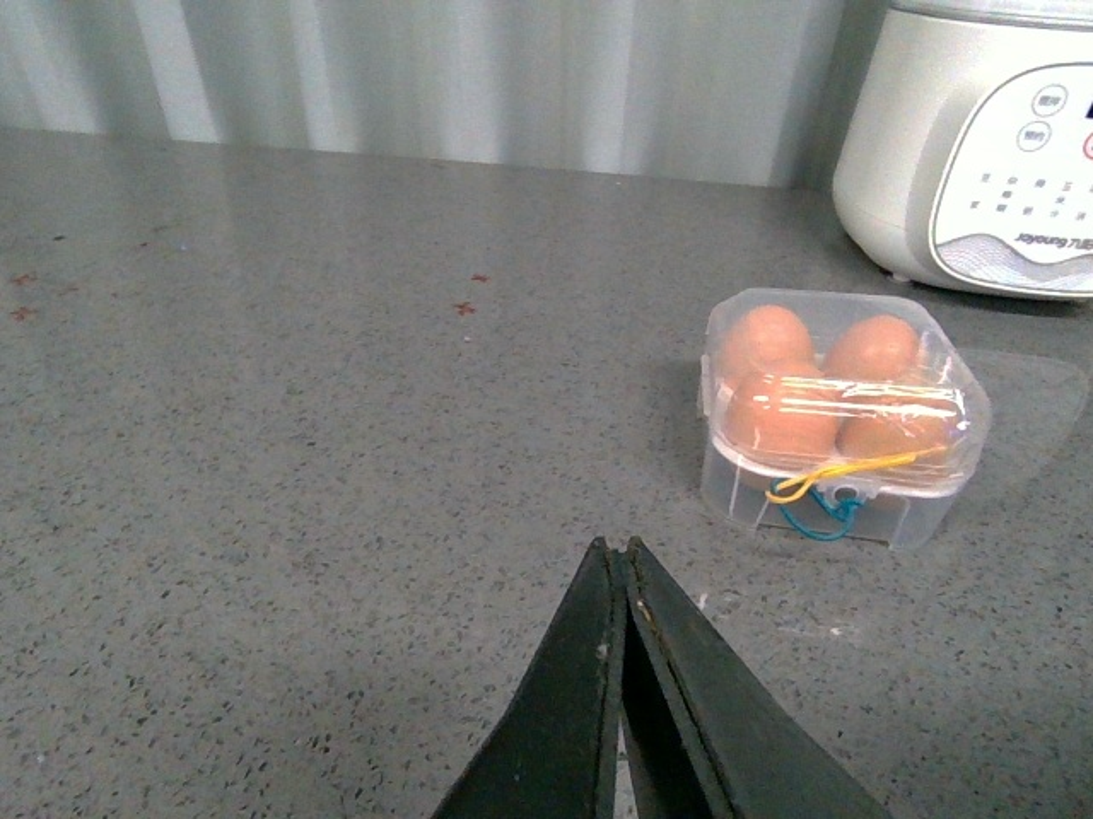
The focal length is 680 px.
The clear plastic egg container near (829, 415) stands 67 millimeters high.
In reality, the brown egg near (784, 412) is 38 millimeters wide.
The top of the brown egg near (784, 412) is 61 millimeters above the table.
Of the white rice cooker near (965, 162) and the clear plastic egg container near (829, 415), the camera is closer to the clear plastic egg container.
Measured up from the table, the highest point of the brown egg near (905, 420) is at 65 millimeters.
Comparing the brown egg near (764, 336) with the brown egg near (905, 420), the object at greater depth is the brown egg near (764, 336).
